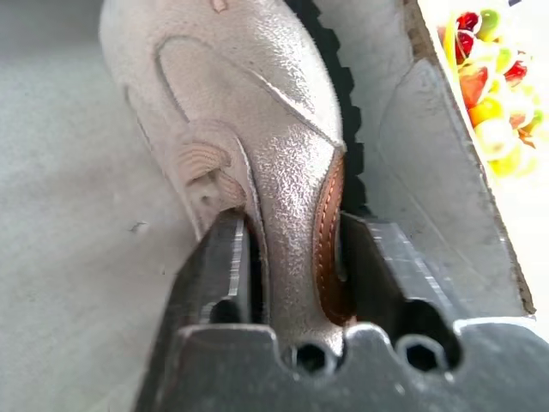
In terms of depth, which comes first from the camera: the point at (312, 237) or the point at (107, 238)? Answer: Comparing how far the point at (312, 237) and the point at (107, 238) are from the camera, the nearer is the point at (312, 237).
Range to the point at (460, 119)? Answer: The camera sees the point at (460, 119) at a depth of 8.0 centimetres.
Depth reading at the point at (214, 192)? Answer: The point at (214, 192) sits 9.9 centimetres from the camera.
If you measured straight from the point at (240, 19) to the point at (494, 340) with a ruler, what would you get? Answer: The real-world distance between the point at (240, 19) and the point at (494, 340) is approximately 8.5 centimetres.
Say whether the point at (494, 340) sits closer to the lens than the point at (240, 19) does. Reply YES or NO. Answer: YES
